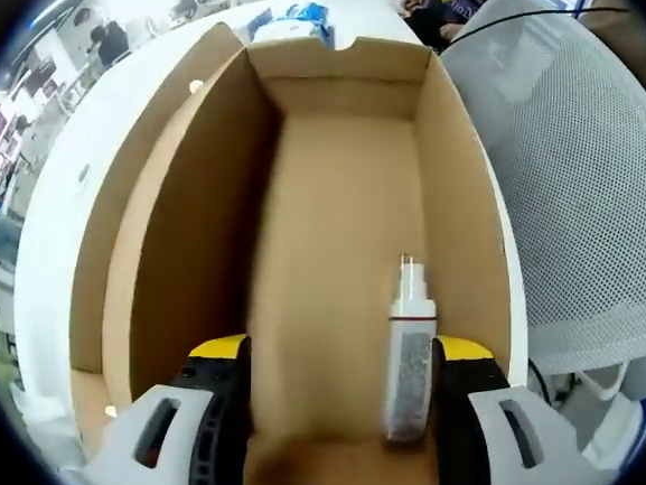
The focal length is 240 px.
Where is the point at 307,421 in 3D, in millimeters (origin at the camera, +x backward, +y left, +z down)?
(-129, 13, 124)

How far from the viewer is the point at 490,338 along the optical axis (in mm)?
76

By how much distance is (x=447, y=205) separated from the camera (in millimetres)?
131

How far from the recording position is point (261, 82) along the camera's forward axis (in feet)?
0.558

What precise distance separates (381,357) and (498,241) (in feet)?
0.349

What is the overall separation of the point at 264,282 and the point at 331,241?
0.056m

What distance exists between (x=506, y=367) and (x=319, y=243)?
0.139m

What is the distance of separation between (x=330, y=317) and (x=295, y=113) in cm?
18.9

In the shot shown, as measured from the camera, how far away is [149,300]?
0.086m

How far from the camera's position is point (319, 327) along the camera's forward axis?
0.151 meters

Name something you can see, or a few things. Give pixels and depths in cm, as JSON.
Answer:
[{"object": "open cardboard shoe box", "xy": [208, 204], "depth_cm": 13.5}, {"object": "grey label", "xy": [409, 355], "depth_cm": 11.7}]

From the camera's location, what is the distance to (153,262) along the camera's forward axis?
91mm

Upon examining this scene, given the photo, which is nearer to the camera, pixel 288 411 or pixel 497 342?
pixel 497 342

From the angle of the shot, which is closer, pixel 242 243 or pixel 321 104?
pixel 242 243

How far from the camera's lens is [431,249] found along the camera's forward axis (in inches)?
6.13

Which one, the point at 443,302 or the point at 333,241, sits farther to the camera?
the point at 333,241

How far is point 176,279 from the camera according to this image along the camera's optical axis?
0.106m

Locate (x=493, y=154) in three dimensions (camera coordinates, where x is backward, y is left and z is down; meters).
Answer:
(-0.194, -0.182, -0.096)
